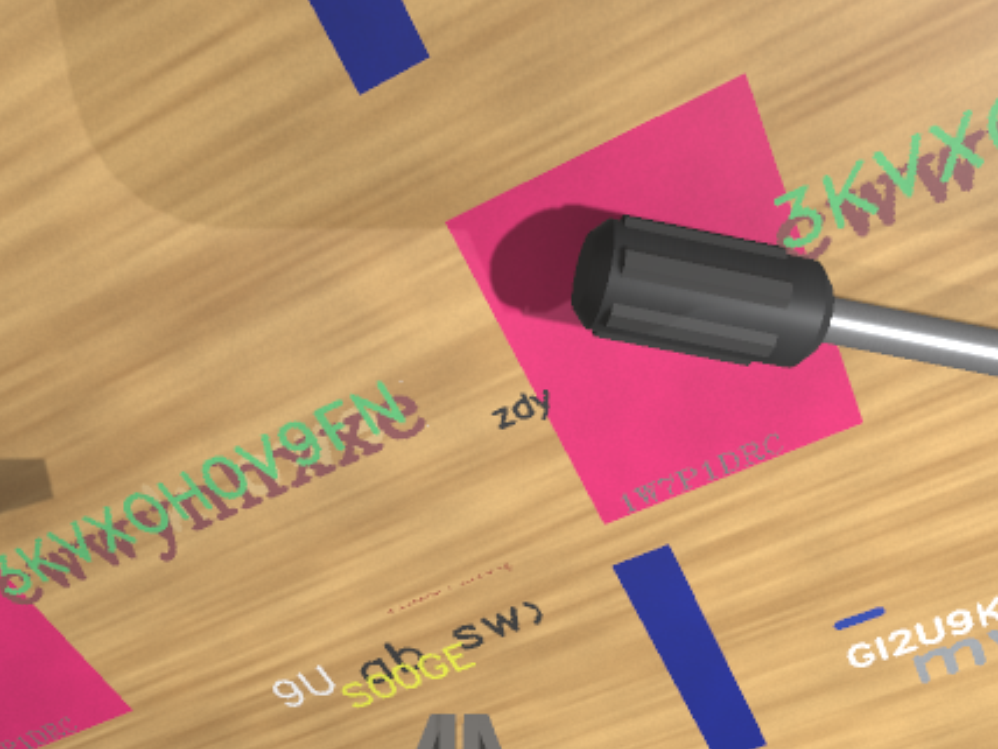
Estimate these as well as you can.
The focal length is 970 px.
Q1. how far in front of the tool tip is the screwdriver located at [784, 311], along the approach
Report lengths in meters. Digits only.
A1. 0.070

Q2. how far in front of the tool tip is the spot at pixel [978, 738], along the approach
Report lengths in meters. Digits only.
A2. 0.092

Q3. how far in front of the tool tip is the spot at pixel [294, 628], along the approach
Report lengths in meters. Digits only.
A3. 0.092

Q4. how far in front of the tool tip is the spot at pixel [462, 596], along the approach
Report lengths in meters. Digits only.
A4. 0.092

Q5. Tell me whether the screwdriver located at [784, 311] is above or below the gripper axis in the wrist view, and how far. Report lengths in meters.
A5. up 0.033

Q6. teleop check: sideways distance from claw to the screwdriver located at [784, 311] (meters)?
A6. right 0.058

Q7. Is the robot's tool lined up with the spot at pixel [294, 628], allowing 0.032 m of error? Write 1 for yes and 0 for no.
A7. 0

